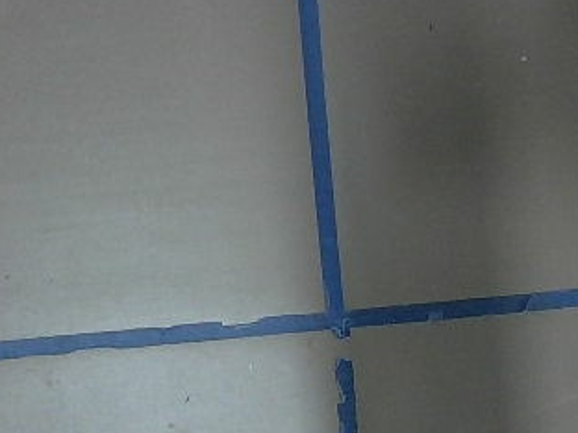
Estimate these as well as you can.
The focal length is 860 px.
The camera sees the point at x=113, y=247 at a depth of 45.4 centimeters.
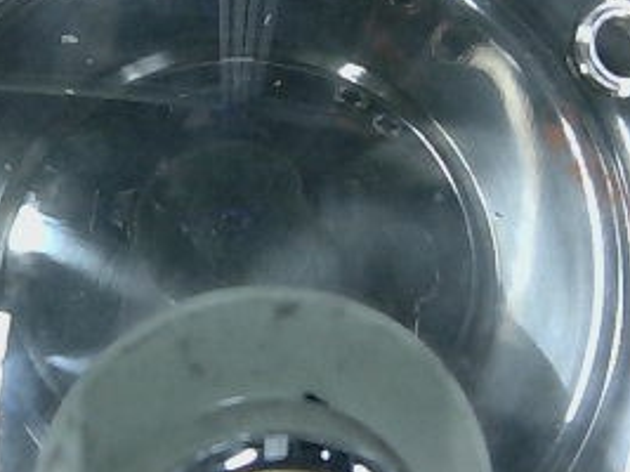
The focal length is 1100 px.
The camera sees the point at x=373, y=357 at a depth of 16.0 centimeters.
